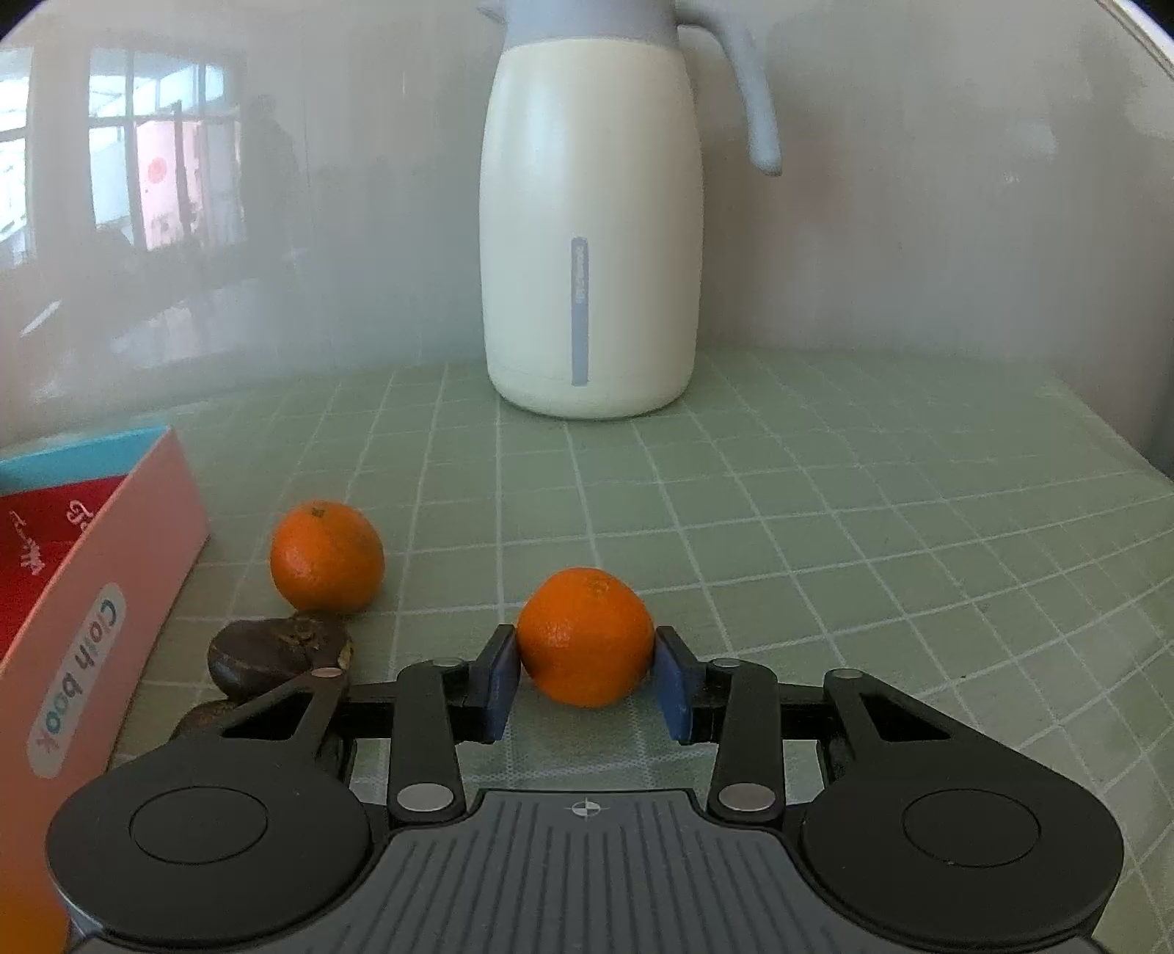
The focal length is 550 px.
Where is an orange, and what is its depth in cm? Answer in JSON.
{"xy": [585, 635], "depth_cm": 12.9}
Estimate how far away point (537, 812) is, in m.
0.059
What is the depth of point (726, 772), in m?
0.067
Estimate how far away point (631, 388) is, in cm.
29.1
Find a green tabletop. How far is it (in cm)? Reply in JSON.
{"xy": [844, 529], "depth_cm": 22.4}
